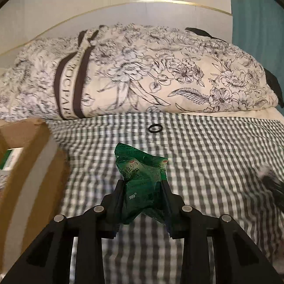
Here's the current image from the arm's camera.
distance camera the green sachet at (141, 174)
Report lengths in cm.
11.2 centimeters

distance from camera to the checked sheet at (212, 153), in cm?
29.0 centimeters

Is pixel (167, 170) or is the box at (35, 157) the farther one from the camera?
pixel (167, 170)

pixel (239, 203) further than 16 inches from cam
no

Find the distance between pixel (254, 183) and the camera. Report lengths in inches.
8.5 inches

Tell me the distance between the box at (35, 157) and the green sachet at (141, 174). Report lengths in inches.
7.0 inches

